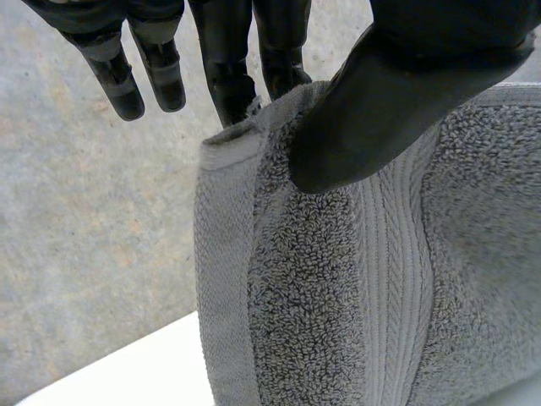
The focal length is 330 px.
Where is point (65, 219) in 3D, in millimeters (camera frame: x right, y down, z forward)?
(-345, 23, 552)

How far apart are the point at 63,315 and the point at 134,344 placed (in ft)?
0.419

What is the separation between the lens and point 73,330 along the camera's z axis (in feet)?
1.840

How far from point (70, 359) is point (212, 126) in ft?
1.580

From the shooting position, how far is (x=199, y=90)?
2.085ft

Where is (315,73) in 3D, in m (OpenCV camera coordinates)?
(0.099, -0.295, 0.737)

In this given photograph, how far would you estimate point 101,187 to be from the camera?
572mm

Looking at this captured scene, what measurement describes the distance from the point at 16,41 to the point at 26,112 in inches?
4.32

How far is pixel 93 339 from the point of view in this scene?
22.53 inches

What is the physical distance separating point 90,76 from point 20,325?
426 mm

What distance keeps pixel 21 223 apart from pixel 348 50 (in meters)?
0.743

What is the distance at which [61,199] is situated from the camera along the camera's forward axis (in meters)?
0.549

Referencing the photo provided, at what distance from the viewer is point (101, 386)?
48.6cm

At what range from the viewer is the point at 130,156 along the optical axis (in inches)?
23.22

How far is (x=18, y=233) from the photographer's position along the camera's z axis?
1.728 feet

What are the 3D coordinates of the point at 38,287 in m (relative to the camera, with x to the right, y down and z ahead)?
(-0.382, 0.134, 0.540)

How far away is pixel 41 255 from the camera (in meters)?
0.540

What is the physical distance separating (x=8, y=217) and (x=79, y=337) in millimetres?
230
